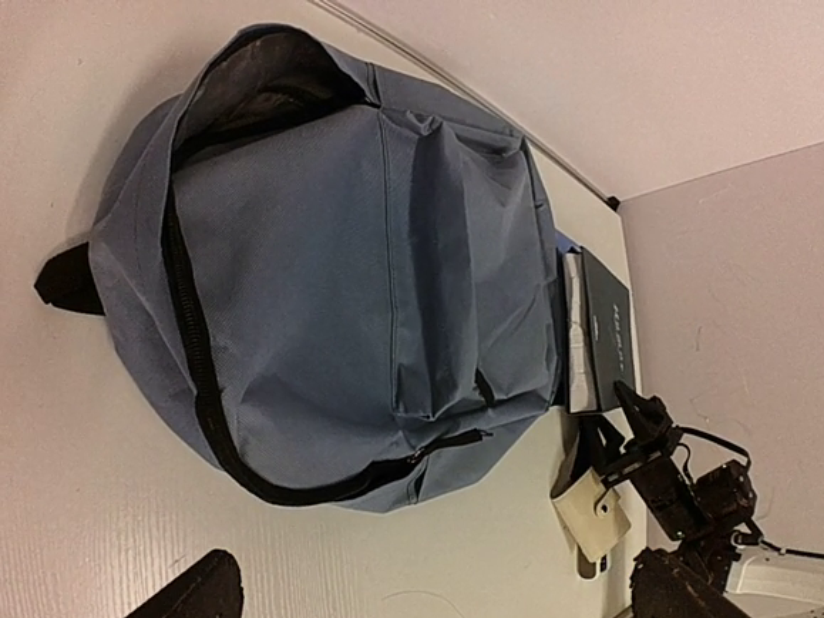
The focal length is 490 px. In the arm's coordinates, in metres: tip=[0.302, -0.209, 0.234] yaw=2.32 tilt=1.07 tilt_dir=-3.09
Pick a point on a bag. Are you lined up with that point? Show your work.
Bag: at (318, 259)
Going straight down, the gripper lands at: (147, 495)
Gap right in the picture ≈ 0.055 m
Gap up in the picture ≈ 0.135 m
Picture right, in the arm's axes = (cos(yaw), sin(yaw)) = (cos(2.32), sin(2.32)) = (-0.681, 0.732)
Picture up, in the arm's axes = (-sin(yaw), cos(yaw)) = (-0.732, -0.681)
Move = gap right × picture right + gap up × picture up = 0.055 × (-0.681, 0.732) + 0.135 × (-0.732, -0.681) = (-0.136, -0.052) m
Target = tip + move = (0.302, -0.209) + (-0.136, -0.052) = (0.166, -0.261) m
Distance to move = √((-0.136)² + (-0.052)²) = 0.146 m
Lined up (within 0.02 m)? 0.146 ≥ 0.02, so no
